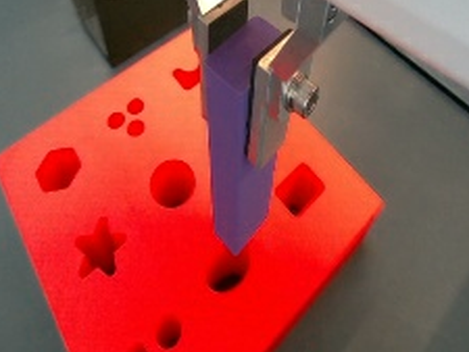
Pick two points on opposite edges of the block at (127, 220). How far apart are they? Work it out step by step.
Actual span: about 23.9 cm
Opposite edges: (25, 138), (278, 343)
Span in the image = sqrt((278 - 25)^2 + (343 - 138)^2) = 326 px
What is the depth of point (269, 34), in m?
0.131
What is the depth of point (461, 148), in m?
0.339
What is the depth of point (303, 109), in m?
0.107
